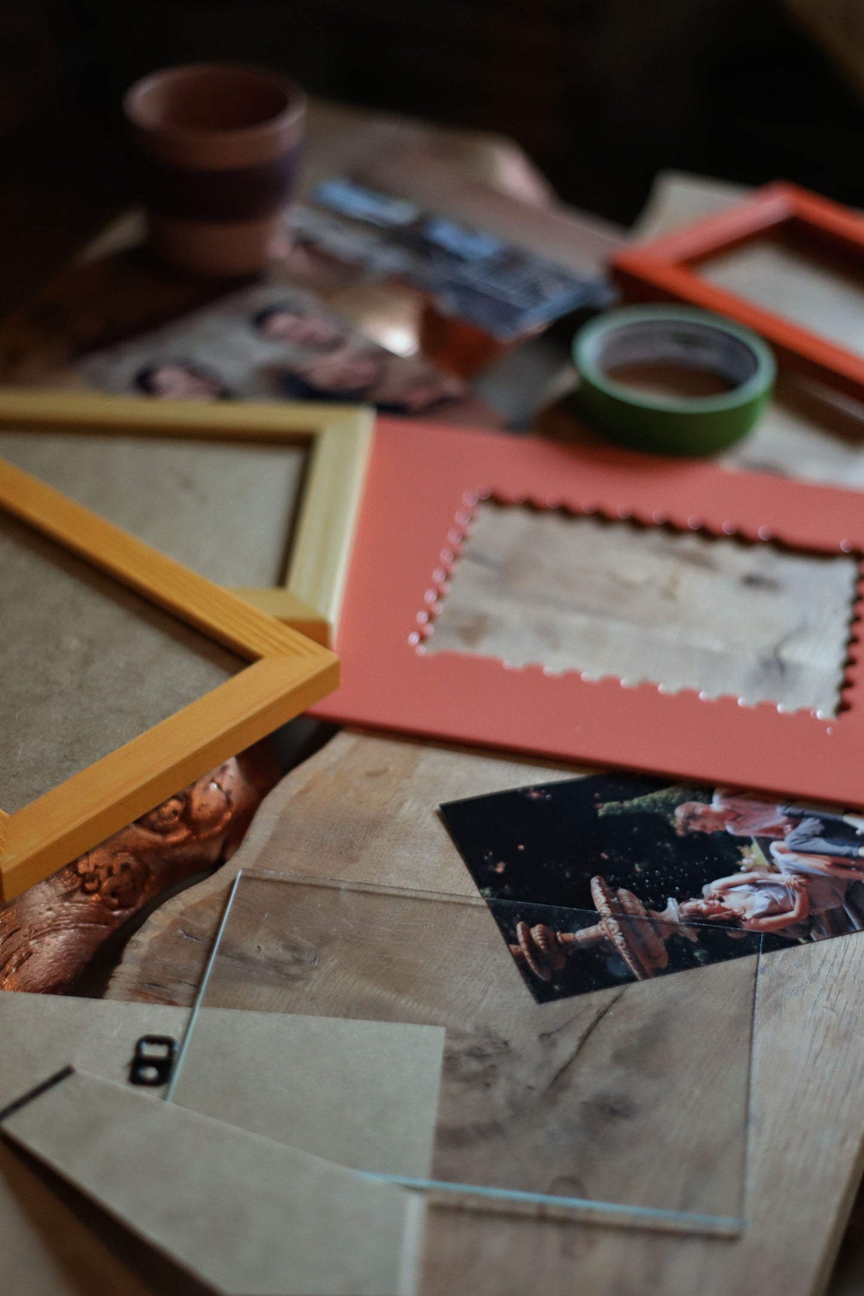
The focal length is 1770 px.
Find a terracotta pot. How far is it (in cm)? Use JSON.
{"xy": [216, 162], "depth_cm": 86.7}
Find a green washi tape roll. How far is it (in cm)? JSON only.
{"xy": [681, 353], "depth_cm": 86.0}
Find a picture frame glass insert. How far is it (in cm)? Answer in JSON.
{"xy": [509, 1051], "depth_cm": 59.5}
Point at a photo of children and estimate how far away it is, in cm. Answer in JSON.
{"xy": [271, 357], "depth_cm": 86.0}
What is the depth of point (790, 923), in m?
0.631
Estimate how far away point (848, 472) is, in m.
0.808
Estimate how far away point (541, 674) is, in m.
0.705
